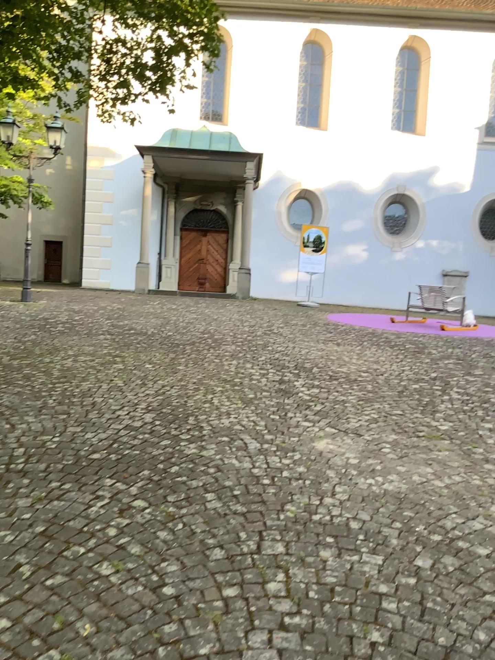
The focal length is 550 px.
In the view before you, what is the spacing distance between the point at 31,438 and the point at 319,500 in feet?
6.46

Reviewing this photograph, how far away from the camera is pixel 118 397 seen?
4.75m

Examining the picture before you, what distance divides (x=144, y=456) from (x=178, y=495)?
602mm

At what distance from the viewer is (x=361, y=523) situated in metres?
2.74

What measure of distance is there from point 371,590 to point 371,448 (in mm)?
1806

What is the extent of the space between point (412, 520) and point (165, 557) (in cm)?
128

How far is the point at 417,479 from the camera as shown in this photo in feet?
11.0

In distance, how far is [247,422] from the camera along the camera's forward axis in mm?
4348

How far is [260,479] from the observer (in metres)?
3.22

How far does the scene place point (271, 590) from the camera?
84.1 inches

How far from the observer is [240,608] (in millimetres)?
2018

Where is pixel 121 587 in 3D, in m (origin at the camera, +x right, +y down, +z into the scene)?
(-0.48, 1.02, 2.10)

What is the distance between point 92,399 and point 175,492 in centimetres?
191

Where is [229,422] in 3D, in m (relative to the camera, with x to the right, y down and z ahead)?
(-0.13, 0.79, 4.30)

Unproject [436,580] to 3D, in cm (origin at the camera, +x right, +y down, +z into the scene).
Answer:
(78, 106, 225)

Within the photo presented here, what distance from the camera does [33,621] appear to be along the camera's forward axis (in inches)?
74.3

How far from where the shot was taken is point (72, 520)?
2.60m
